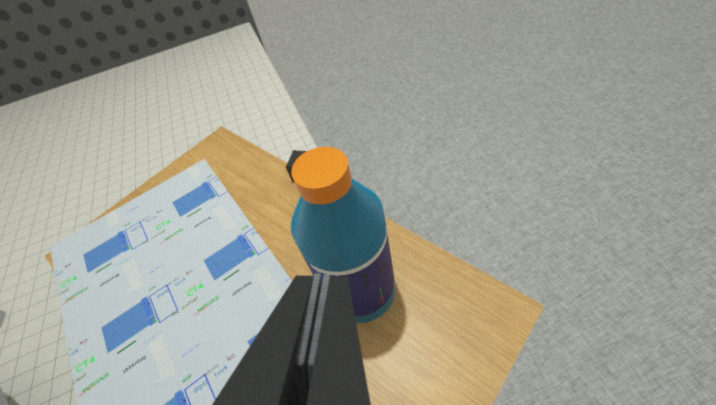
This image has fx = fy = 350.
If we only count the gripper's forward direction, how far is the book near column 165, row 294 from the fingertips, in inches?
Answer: 5.8 inches along the approach axis.
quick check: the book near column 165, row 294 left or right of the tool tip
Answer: Looks like left.
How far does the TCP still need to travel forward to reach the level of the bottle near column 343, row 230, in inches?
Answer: Approx. 3.6 inches.
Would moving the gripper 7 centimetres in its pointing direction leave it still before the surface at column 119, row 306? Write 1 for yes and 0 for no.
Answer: 1
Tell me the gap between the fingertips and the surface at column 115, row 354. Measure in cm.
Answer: 24.9 centimetres away.
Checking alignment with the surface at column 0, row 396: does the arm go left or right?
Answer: For the surface at column 0, row 396, it's left.
